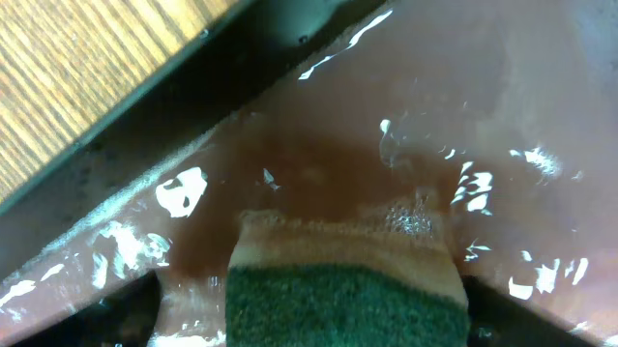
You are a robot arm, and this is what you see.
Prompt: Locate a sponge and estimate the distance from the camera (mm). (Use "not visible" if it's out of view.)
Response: [348, 304], 66 mm

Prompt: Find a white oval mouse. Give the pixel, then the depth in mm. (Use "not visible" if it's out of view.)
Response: not visible

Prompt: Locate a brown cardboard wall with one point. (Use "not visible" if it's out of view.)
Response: not visible

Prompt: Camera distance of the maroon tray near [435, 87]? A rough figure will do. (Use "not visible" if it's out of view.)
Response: Approximately 76 mm.

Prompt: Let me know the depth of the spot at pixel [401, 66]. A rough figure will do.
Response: Approximately 75 mm.

